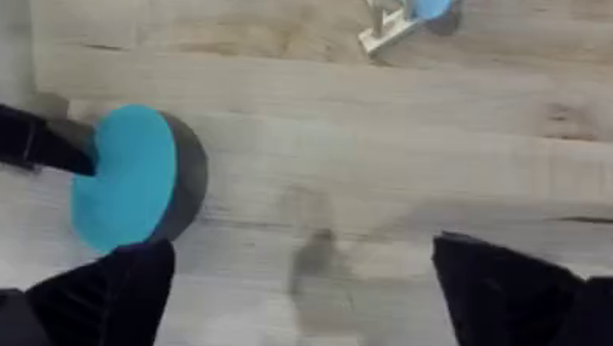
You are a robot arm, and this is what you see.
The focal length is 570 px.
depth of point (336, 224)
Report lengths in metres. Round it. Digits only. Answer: 0.44
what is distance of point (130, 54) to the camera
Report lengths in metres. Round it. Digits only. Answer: 0.47
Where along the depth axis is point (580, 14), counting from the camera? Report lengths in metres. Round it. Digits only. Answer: 0.44
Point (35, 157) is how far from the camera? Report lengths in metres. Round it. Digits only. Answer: 0.40
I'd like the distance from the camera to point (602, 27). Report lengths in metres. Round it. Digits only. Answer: 0.44
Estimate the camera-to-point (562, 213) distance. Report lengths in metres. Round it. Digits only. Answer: 0.42
